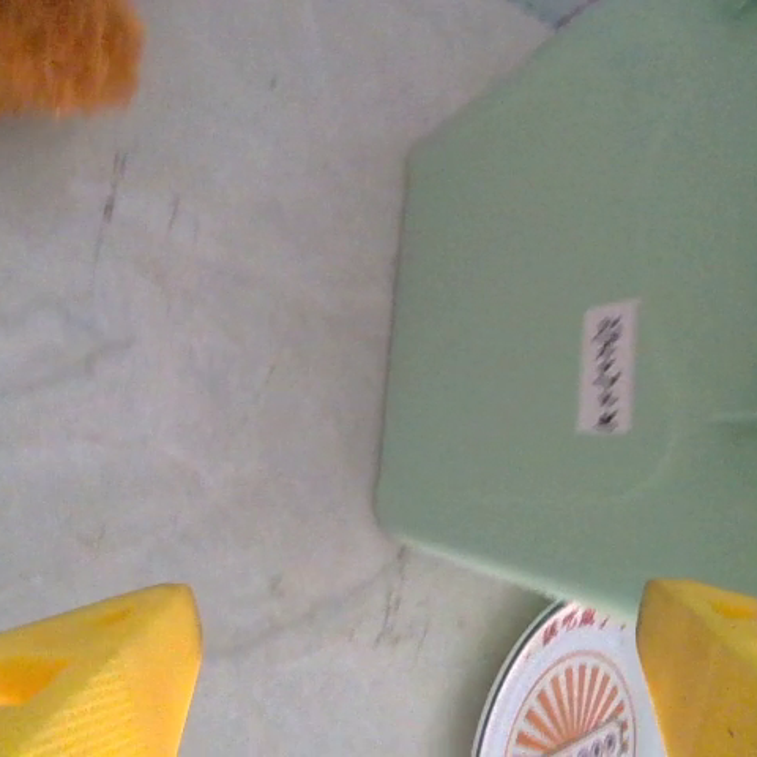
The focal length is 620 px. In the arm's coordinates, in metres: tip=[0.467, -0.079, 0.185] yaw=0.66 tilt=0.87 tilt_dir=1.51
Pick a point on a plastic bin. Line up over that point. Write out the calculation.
Plastic bin: at (675, 169)
Going straight down, the gripper lands at: (133, 536)
Offset right in the image ≈ 0.093 m
Offset up in the image ≈ 0.103 m
Image right, in the arm's axes = (cos(yaw), sin(yaw)) = (cos(0.66), sin(0.66)) = (0.790, 0.613)
Image up, in the arm's axes = (-sin(yaw), cos(yaw)) = (-0.613, 0.790)
Move = offset right × image right + offset up × image up = 0.093 × (0.790, 0.613) + 0.103 × (-0.613, 0.790) = (0.010, 0.138) m
Target = tip + move = (0.467, -0.079) + (0.010, 0.138) = (0.477, 0.059) m
Distance to move = √(0.010² + 0.138²) = 0.138 m
Lined up to begin with (within 0.02 m)? 0.138 ≥ 0.02, so no
